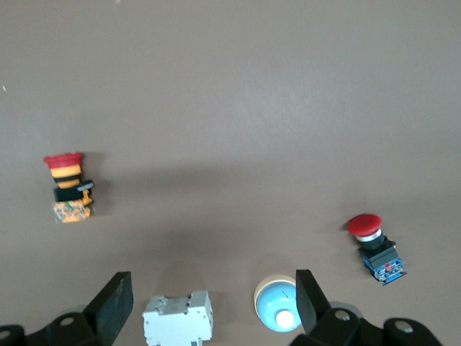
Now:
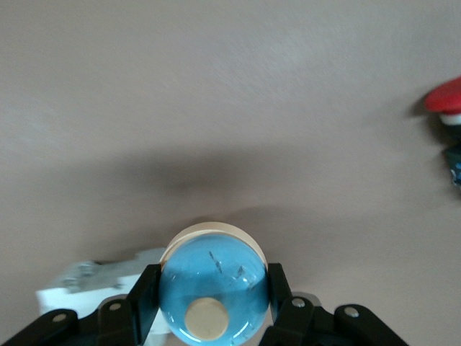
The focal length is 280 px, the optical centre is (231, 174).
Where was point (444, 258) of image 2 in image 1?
[359, 305]
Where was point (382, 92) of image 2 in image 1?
[328, 217]
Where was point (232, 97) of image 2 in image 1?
[250, 214]
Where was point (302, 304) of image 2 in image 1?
on the gripper
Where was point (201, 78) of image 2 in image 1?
[235, 204]
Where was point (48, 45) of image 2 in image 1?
[157, 181]
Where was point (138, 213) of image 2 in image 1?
[193, 270]
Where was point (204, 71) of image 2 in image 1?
[237, 200]
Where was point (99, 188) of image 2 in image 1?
[174, 256]
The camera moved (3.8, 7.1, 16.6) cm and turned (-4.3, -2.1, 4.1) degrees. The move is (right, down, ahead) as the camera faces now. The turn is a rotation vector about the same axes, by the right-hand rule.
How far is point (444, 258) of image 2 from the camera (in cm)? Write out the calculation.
In image 1: (359, 305)
Lens distortion: small
With the camera's turn undone = (359, 305) rotated by (4.3, 2.1, -4.1) degrees = (376, 273)
Parallax in x = 376 - 444 = -68 px
Pixels from centre = 376 - 231 = 145 px
Depth = (focal length * move right - pixels from centre * move ahead) / parallax = (280 * 3.8 - 145 * 16.6) / (-68) = (1064 - 2407) / (-68) = -1343 / (-68) = 19.8 cm
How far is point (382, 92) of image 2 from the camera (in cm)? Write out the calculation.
In image 1: (328, 217)
Lens distortion: small
With the camera's turn undone = (328, 217) rotated by (4.3, 2.1, -4.1) degrees = (341, 189)
Parallax in y = 189 - 92 = 97 px
Pixels from centre = 189 - 174 = 15 px
Depth = (focal length * move down - pixels from centre * move ahead) / parallax = (280 * 7.1 - 15 * 16.6) / 97 = (1988 - 249) / 97 = 1739 / 97 = 17.9 cm
